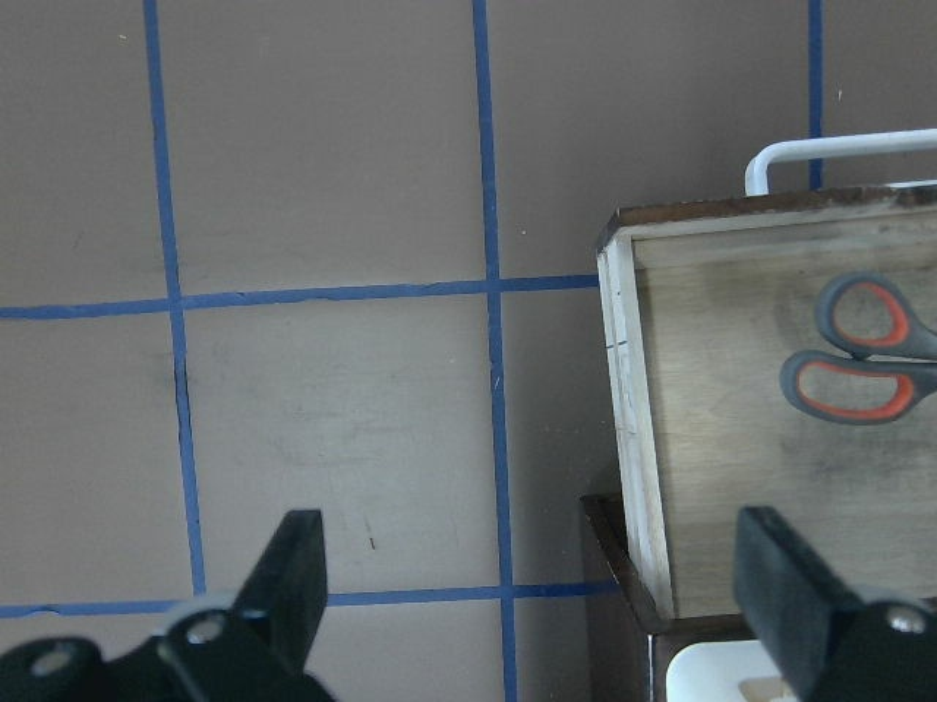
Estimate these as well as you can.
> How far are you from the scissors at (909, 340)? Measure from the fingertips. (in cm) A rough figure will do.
34 cm
